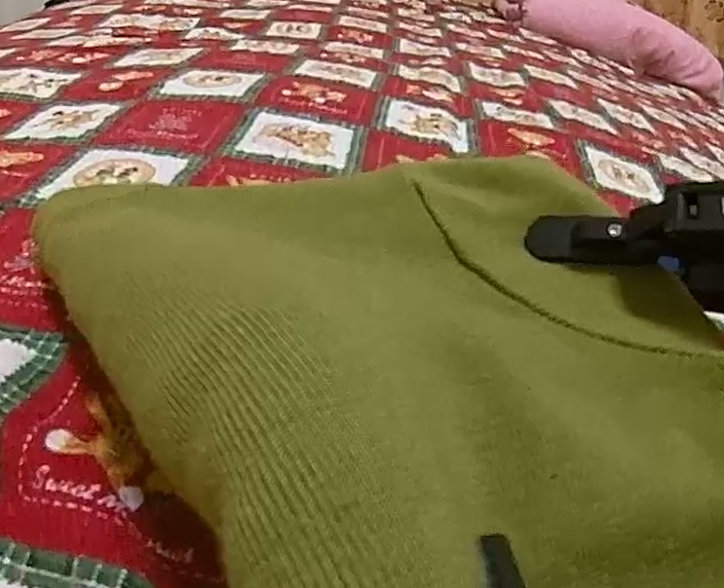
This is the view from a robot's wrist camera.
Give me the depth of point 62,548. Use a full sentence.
In camera coordinates, point 62,548 has a depth of 0.137 metres.

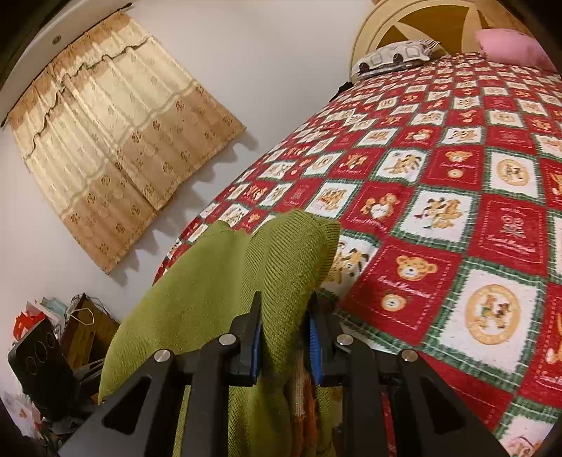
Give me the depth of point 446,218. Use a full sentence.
In camera coordinates, point 446,218 has a depth of 0.183 metres.

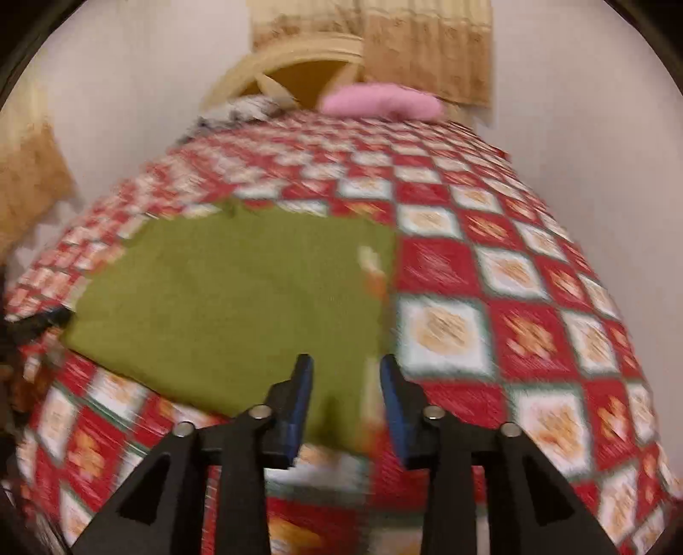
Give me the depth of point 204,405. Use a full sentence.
In camera coordinates, point 204,405 has a depth of 0.161 metres.

